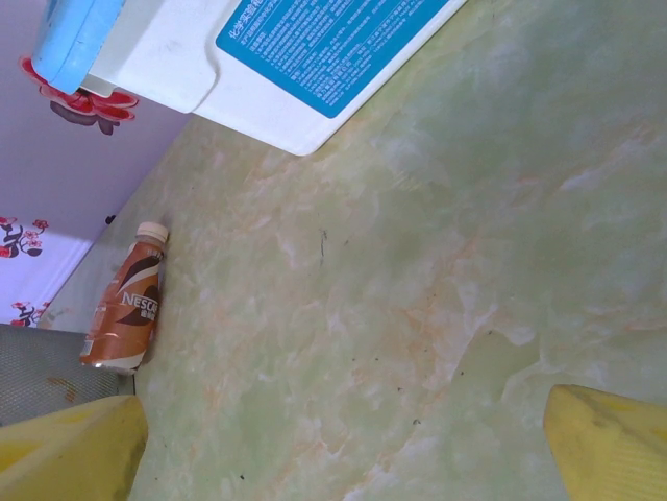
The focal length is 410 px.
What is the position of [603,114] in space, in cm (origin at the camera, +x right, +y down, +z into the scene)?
(12.5, -6.4, 18.8)

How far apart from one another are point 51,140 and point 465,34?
520mm

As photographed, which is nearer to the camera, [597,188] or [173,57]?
[597,188]

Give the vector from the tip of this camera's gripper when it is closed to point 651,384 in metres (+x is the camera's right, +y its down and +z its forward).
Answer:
(0.119, 0.015, 0.061)

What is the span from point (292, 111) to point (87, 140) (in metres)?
0.394

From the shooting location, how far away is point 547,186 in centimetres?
19.8

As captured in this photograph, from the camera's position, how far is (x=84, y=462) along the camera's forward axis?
0.243 feet

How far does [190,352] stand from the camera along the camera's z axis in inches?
15.14

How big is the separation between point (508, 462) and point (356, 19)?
24.6 cm

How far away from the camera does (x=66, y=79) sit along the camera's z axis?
20.0 cm

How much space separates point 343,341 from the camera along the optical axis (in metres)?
0.262

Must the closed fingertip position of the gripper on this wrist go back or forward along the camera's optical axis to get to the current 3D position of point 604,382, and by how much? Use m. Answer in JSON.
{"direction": "forward", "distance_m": 0.071}

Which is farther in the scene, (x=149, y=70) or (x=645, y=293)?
(x=149, y=70)

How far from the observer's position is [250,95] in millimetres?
256

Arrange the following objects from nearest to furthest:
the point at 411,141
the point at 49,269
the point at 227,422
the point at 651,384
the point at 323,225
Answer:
the point at 651,384, the point at 411,141, the point at 323,225, the point at 227,422, the point at 49,269

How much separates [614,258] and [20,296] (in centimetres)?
91.7

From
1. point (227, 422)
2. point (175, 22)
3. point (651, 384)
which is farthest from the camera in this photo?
point (227, 422)

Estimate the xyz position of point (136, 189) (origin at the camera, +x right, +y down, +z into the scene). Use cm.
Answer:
(-30.6, -9.4, 61.6)

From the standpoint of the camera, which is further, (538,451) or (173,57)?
(173,57)

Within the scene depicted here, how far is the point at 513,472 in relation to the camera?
0.178 meters

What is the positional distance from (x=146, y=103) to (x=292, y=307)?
14.67 inches

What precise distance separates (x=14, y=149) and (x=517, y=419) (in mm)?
631

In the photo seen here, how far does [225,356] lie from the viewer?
0.345 m

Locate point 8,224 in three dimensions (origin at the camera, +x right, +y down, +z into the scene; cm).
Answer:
(-49.7, -4.0, 60.9)

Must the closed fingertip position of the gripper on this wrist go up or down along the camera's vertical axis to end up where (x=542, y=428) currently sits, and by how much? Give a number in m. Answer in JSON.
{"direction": "down", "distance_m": 0.040}

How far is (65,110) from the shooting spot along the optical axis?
0.491m

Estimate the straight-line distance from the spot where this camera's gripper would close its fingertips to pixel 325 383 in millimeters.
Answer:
178
